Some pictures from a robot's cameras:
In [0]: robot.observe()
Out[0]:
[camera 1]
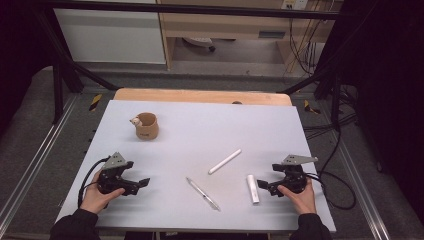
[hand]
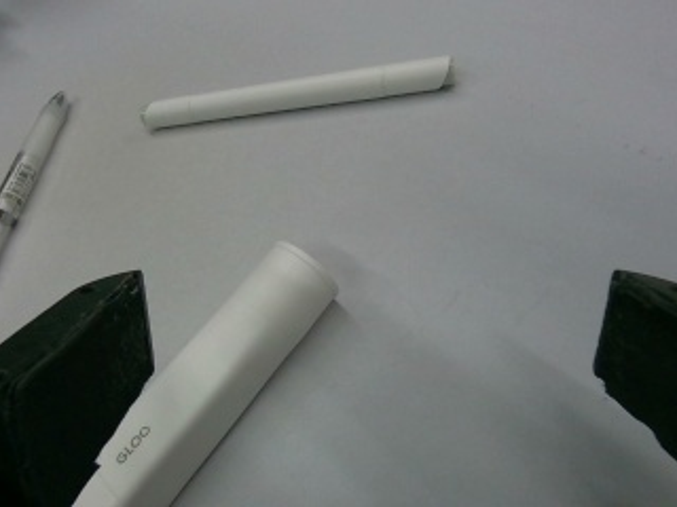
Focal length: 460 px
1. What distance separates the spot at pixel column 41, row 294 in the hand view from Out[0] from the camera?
17.8 centimeters
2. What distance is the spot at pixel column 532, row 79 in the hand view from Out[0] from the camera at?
18.2 centimeters
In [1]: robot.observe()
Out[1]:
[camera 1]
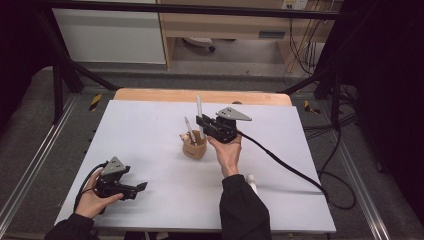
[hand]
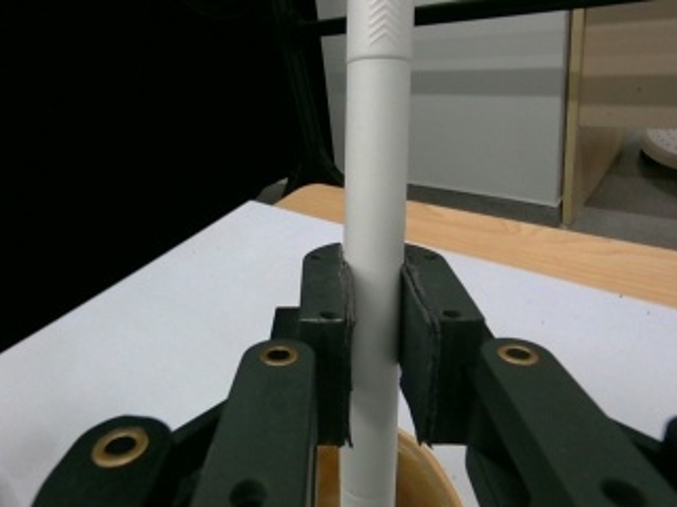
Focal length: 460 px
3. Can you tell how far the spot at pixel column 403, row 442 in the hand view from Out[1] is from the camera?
17.3 centimeters
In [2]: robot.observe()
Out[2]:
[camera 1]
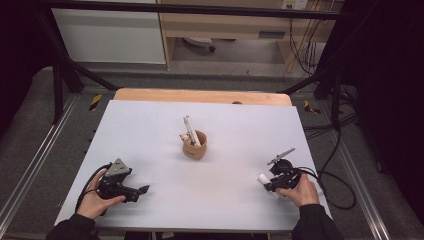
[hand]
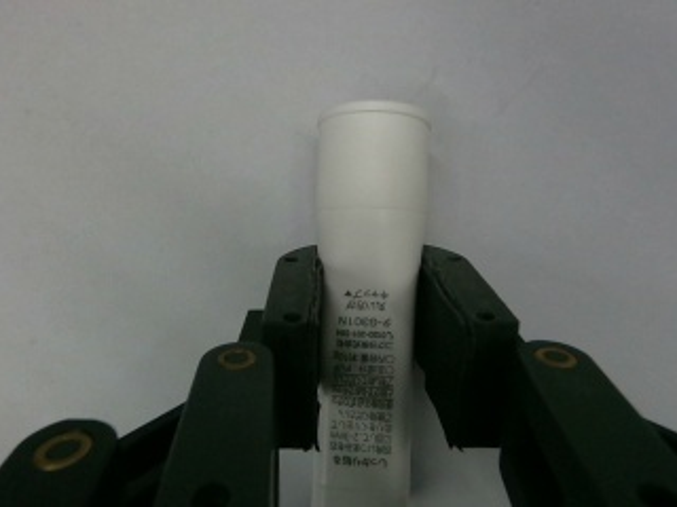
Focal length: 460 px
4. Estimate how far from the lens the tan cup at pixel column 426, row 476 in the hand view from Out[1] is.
16.3 centimeters
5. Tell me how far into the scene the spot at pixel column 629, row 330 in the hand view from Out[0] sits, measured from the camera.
7.8 centimeters
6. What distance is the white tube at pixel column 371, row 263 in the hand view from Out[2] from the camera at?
8.0 centimeters
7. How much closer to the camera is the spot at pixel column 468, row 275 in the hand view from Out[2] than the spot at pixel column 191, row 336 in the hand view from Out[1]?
28.8 centimeters
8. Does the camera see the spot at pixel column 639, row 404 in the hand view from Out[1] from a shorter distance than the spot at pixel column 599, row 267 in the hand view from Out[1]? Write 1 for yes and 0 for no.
1
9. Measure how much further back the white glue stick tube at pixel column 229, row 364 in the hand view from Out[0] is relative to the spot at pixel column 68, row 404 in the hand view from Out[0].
5.7 centimeters
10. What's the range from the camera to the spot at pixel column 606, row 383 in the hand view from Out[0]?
8.6 centimeters
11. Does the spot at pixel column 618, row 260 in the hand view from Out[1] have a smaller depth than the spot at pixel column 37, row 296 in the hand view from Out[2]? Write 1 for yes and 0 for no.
0
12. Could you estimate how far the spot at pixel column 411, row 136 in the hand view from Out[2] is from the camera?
8.1 centimeters
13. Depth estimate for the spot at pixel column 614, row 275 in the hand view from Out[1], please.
35.5 centimeters
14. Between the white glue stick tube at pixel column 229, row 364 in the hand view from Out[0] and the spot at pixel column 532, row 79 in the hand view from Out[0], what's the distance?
15.6 centimeters
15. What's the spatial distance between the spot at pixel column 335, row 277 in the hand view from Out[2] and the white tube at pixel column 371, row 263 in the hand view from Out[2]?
0.7 centimeters
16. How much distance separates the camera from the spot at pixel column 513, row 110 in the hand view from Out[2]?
11.2 centimeters
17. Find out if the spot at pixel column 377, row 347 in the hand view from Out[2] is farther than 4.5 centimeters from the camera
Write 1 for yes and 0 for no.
1
